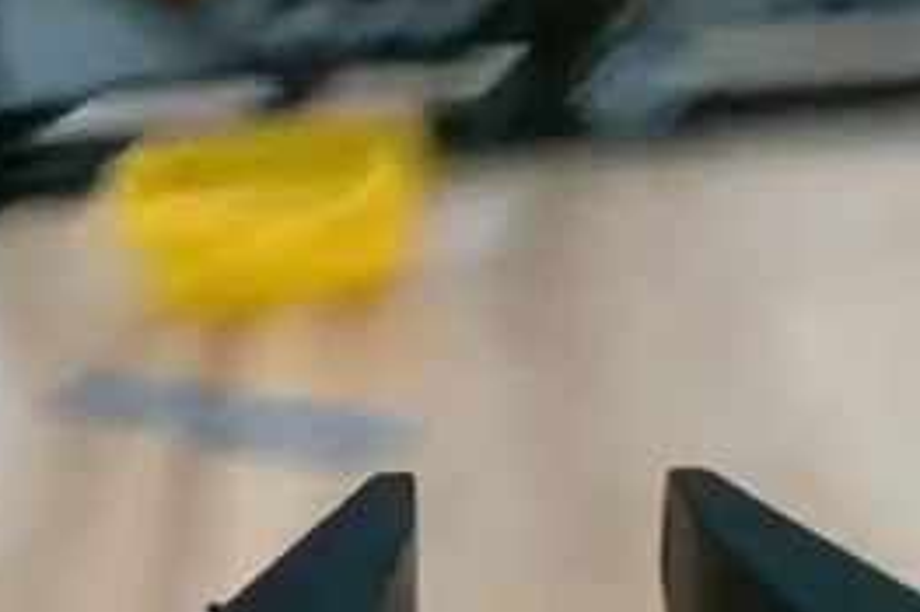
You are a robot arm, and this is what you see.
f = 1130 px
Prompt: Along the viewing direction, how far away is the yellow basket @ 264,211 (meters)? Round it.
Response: 0.55m.

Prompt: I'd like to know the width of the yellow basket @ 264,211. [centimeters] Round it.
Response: 15cm.

